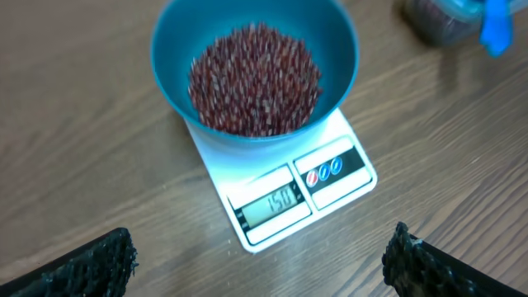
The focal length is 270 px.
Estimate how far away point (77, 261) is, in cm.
6.9
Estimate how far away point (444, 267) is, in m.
0.069
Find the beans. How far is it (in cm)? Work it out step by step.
Pixel: (253, 78)
Endpoints: (189, 79), (320, 79)
Size in the image = 320 − 189 = 131 px
Real size ≈ 13.0 cm
Distance from the camera = focal length × real size / size in the image = 270 × 13.0 / 131 = 26.8 cm
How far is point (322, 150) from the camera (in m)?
0.277
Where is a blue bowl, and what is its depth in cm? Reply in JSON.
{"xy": [338, 57], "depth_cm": 24.5}
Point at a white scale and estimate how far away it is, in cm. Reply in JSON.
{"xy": [216, 161], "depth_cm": 26.8}
